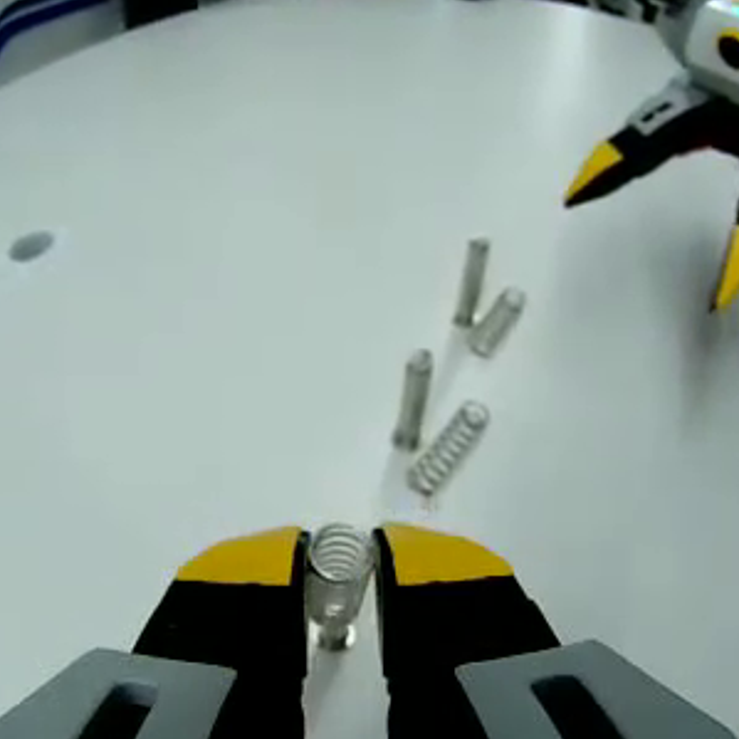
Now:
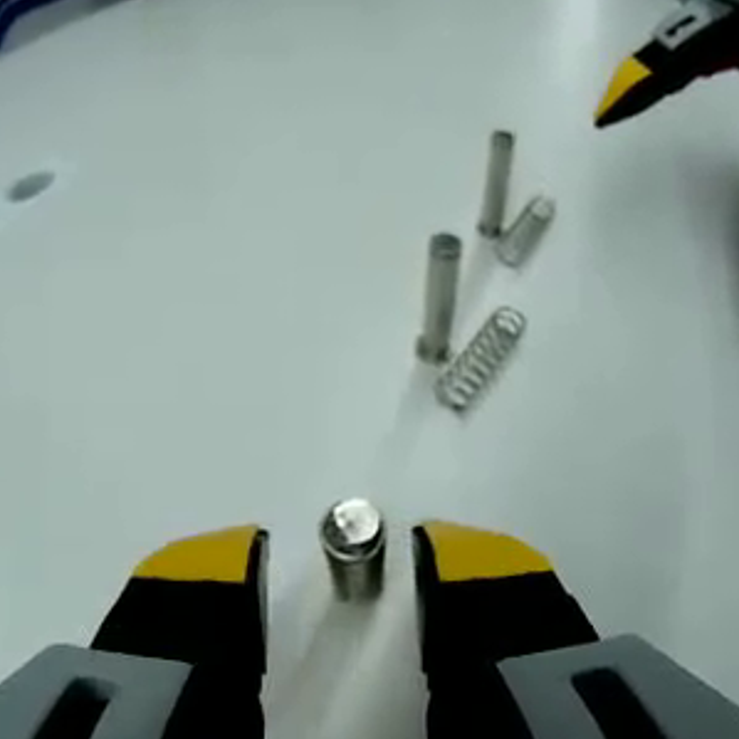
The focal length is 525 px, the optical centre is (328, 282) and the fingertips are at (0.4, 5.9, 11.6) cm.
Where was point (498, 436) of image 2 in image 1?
[461, 516]
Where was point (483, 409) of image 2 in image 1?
[449, 492]
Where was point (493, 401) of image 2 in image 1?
[458, 486]
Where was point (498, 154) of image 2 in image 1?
[474, 256]
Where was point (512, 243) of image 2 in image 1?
[484, 333]
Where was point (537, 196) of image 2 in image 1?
[509, 287]
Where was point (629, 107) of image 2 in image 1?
[599, 189]
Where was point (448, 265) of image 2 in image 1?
[421, 377]
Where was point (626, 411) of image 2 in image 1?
[576, 494]
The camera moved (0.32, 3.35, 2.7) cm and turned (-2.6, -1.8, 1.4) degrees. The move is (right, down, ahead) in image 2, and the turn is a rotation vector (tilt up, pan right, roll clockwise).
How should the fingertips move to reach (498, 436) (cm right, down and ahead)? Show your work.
In image 1: (461, 516)
Lens distortion: too large to triangulate
Depth ≈ 18.6 cm
Right of the camera ≈ 6.4 cm
Down from the camera ≈ 5.8 cm
From the fingertips = (right, down, depth) - fingertips = (6.4, 5.8, 18.6) - (0.4, 5.9, 11.6) = (6.0, -0.1, 7.0) cm
Would the fingertips close on that exact spot? no
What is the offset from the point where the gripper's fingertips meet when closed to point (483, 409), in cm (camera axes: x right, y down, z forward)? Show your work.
In image 1: (449, 492)
Lens distortion: too large to triangulate
Depth ≈ 19.6 cm
Right of the camera ≈ 6.1 cm
Down from the camera ≈ 5.0 cm
From the fingertips = (right, down, depth) - fingertips = (6.1, 5.0, 19.6) - (0.4, 5.9, 11.6) = (5.7, -0.9, 8.0) cm
Would the fingertips close on that exact spot? no
